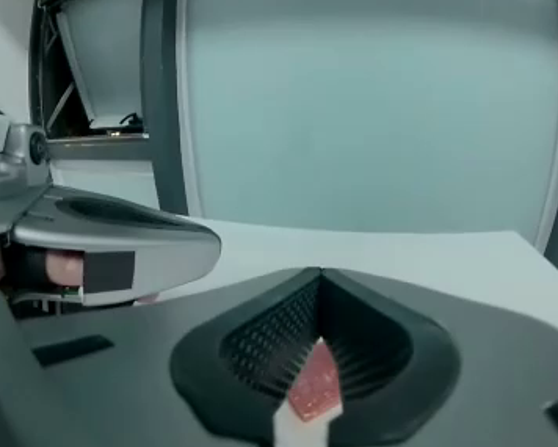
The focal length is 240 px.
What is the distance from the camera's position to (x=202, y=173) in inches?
35.66

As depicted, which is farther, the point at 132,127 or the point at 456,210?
the point at 132,127

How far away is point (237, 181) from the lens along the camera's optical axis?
0.892 metres

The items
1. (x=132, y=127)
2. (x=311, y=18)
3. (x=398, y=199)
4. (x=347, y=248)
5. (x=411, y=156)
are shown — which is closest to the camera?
(x=347, y=248)

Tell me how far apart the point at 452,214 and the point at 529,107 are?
53.6 cm

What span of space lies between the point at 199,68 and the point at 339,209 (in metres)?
0.727

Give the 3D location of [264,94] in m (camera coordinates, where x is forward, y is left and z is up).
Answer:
(0.718, 0.061, 0.424)

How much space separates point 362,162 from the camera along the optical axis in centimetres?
76.7

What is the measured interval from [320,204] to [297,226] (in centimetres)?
13.0

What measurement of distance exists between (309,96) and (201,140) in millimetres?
433

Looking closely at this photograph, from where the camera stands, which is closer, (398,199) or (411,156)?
(411,156)

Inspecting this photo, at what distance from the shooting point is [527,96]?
0.508 metres

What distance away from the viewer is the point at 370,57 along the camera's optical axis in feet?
1.937

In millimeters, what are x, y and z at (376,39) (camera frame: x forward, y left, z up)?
(558, -303, 572)

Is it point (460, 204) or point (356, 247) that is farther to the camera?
point (460, 204)

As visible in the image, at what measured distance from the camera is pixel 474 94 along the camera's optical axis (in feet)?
1.861

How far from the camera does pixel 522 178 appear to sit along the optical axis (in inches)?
26.13

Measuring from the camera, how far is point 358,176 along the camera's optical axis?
0.795m

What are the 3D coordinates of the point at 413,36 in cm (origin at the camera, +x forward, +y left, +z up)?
(52.5, -42.6, 58.4)

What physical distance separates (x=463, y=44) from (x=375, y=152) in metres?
0.506

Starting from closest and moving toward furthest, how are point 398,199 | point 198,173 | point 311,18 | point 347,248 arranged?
point 347,248, point 311,18, point 398,199, point 198,173

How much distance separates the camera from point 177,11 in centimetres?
60.4

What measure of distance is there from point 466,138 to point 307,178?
23.84 inches
